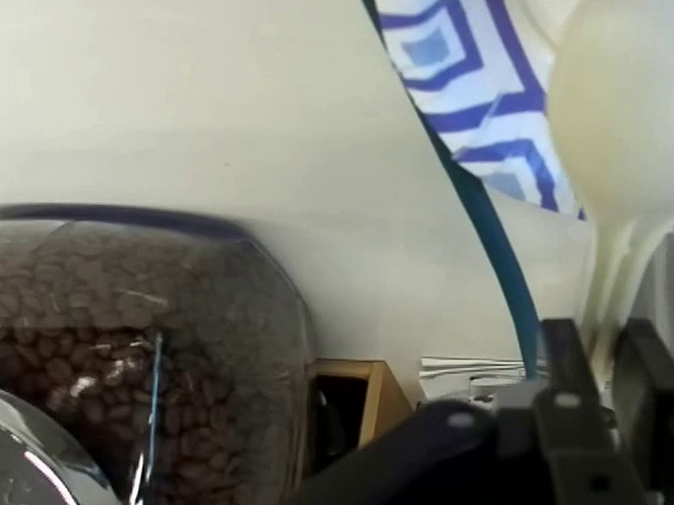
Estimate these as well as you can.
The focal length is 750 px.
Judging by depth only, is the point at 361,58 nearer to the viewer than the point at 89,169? Yes.
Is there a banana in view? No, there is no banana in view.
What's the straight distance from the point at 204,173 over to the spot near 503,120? 14 cm.
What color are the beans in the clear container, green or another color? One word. Brown
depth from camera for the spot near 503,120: 20 cm.
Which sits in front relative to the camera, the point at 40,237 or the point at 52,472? The point at 52,472.
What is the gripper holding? It is holding a white plastic spoon.
